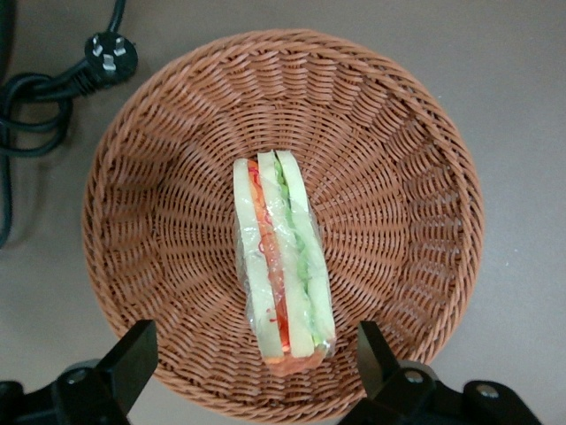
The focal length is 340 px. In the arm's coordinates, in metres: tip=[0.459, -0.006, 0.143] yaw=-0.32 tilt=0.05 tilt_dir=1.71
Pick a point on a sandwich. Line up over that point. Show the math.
Sandwich: at (280, 258)
Where the gripper would land: (265, 301)
Offset right in the image ≈ 0.009 m
Offset up in the image ≈ 0.022 m
Image right, in the arm's axes = (cos(yaw), sin(yaw)) = (cos(-0.32), sin(-0.32)) = (0.949, -0.315)
Image up, in the arm's axes = (-sin(yaw), cos(yaw)) = (0.315, 0.949)
Move = offset right * image right + offset up * image up = 0.009 * (0.949, -0.315) + 0.022 * (0.315, 0.949) = (0.015, 0.018) m
Goal = tip + move = (0.459, -0.006) + (0.015, 0.018) = (0.474, 0.012) m
Length of the move = sqrt(0.015^2 + 0.018^2) = 0.023 m
Already lined up (within 0.02 m)? 0.023 >= 0.02, so no
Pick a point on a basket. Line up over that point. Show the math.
Basket: at (397, 177)
Where the gripper would land: (265, 301)
Offset right in the image ≈ 0.103 m
Offset up in the image ≈ 0.070 m
Image right, in the arm's axes = (cos(yaw), sin(yaw)) = (cos(-0.32), sin(-0.32)) = (0.949, -0.315)
Image up, in the arm's axes = (-sin(yaw), cos(yaw)) = (0.315, 0.949)
Move = offset right * image right + offset up * image up = 0.103 * (0.949, -0.315) + 0.070 * (0.315, 0.949) = (0.120, 0.034) m
Goal = tip + move = (0.459, -0.006) + (0.120, 0.034) = (0.579, 0.028) m
Length of the move = sqrt(0.120^2 + 0.034^2) = 0.125 m
Already lined up (within 0.02 m)? 0.125 >= 0.02, so no
